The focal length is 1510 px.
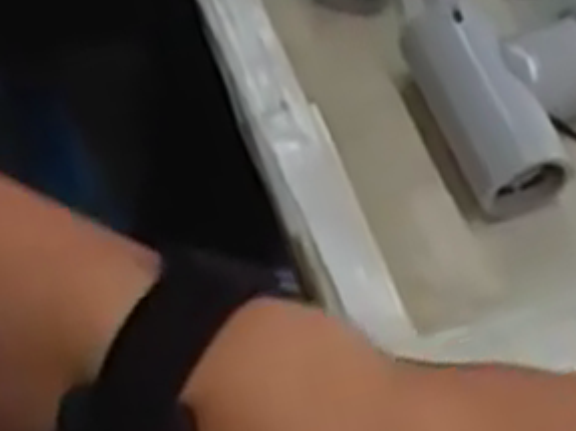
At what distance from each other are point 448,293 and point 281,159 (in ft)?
0.254

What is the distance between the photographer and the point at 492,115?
1.631 ft

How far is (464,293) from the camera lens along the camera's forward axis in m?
0.494

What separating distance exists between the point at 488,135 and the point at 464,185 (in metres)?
0.026

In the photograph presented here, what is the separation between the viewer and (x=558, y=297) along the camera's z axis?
1.610ft

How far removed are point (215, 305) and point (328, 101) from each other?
0.618ft

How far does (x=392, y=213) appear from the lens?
0.537 metres

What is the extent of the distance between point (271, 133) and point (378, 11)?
0.071 metres

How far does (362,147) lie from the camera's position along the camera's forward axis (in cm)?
54.9

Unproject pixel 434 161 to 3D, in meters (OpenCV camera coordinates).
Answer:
(0.052, -0.019, 0.533)

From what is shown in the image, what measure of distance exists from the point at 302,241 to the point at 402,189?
0.049 m

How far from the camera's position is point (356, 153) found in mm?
548

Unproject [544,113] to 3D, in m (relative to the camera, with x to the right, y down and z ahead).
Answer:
(0.085, -0.034, 0.498)

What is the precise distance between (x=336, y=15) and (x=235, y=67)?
0.047 m

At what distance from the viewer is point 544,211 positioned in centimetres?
51.4

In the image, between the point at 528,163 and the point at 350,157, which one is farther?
the point at 350,157

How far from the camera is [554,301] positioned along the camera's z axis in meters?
0.490

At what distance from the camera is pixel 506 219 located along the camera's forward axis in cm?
51.5

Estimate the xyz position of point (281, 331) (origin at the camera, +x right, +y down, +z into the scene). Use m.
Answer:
(-0.001, 0.029, 0.382)

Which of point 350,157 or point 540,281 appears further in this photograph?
point 350,157
